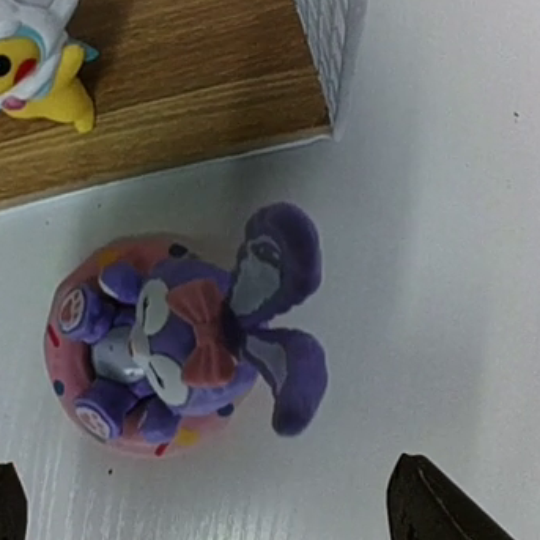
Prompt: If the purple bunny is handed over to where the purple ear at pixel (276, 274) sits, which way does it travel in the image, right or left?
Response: Right

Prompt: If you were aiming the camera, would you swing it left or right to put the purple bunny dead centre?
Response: Left

